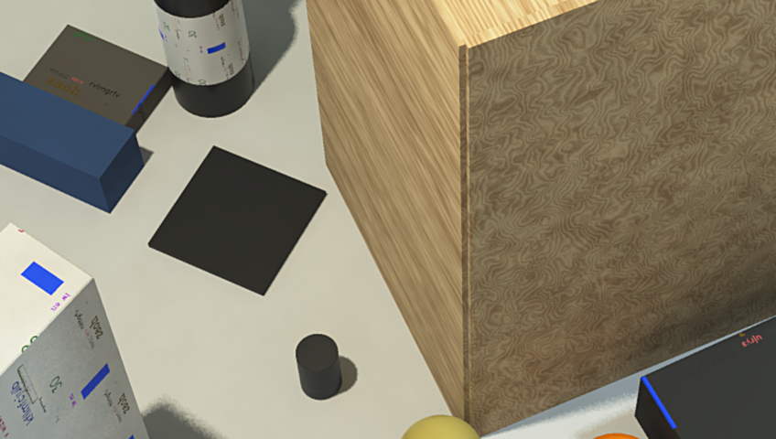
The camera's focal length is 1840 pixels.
<question>How far is the box located at (101, 77) to the tile located at (237, 219)? In m, please. No need to be exact. Use a full sentence.</question>
<answer>Between the box located at (101, 77) and the tile located at (237, 219), the distance is 0.15 m.</answer>
<question>Estimate the distance between the camera and the box located at (101, 77). In m, please. No need to be exact. Use a full sentence.</question>
<answer>The box located at (101, 77) lies at roughly 1.33 m from the camera.</answer>
<question>In the actual world, the spot at (608, 72) is how far from the cylinder located at (318, 367)? In m, please. No need to be exact. Use a full sentence.</question>
<answer>The estimated distance from the cylinder located at (318, 367) to the spot at (608, 72) is 0.35 m.</answer>
<question>Give me the range from the camera to the cylinder located at (318, 367). In m, please. No need to be exact. Use a full sentence.</question>
<answer>The camera is separated from the cylinder located at (318, 367) by 1.17 m.</answer>
<question>Compute the depth of the tile located at (237, 219) in camera coordinates. In m, please. No need to be exact. Use a full sentence.</question>
<answer>The camera sees the tile located at (237, 219) at a depth of 1.28 m.</answer>
<question>Estimate the real-world distance between the spot at (766, 338) and the spot at (757, 429). In m, please. No need to be exact. Use a full sentence.</question>
<answer>Measured in 3D, the distance from the spot at (766, 338) to the spot at (757, 429) is 0.06 m.</answer>
<question>Is the spot at (453, 436) or is the spot at (608, 72) the farther one from the camera? Use a full sentence.</question>
<answer>When the spot at (453, 436) and the spot at (608, 72) are compared by camera distance, the farther is the spot at (453, 436).</answer>
